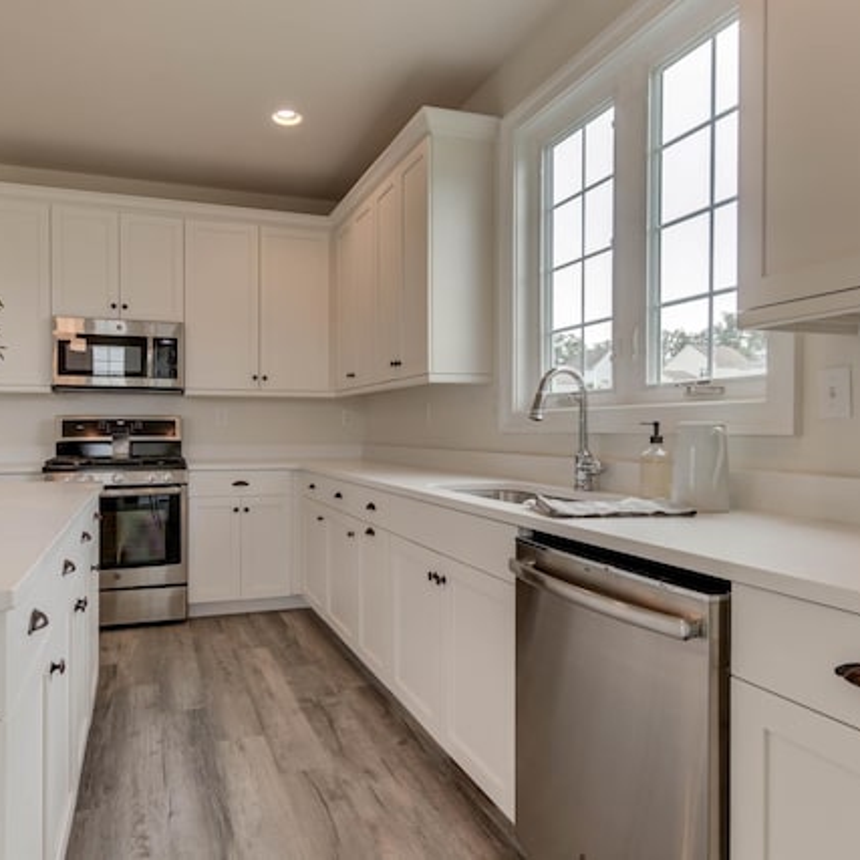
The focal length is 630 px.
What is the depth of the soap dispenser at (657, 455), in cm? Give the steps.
Endpoints: (656, 420), (656, 499)
Physical span ≈ 22.1 cm
Span in pixels = 499 - 420 = 79 px
Distance = focal length * physical span / span in pixels = 630 * 22.1 / 79 = 176.2 cm
